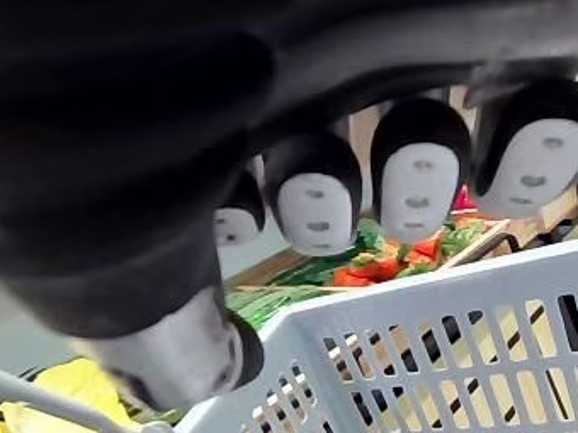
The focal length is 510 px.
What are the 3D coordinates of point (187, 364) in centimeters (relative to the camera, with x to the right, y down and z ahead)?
(-1.7, 2.5, 8.5)

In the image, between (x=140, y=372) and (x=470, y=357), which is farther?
(x=470, y=357)

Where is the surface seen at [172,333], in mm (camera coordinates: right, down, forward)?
(-18, 18, 78)

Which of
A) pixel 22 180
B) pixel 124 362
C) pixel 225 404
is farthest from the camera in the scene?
pixel 225 404

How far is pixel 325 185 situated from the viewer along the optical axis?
8.5cm

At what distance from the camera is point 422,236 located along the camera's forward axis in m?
0.102

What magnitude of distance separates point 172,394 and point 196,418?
17.2cm

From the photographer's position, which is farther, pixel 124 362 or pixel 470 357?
pixel 470 357

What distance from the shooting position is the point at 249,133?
7.2 cm

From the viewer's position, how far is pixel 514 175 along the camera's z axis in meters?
0.087

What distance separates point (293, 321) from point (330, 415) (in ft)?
0.216

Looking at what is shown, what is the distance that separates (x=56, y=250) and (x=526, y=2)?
6.6 cm

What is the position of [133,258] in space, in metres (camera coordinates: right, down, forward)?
(-0.020, 0.005, 0.066)

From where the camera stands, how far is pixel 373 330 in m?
0.301

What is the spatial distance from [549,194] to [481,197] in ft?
0.040

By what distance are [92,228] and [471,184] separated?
0.222ft

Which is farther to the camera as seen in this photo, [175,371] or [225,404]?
[225,404]

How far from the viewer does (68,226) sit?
0.062m

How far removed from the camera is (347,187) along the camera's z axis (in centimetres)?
8.6

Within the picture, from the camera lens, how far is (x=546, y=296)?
0.819 feet

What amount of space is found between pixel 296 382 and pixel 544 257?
0.160 metres

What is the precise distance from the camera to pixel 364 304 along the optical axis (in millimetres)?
288

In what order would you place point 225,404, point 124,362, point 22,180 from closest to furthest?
1. point 22,180
2. point 124,362
3. point 225,404
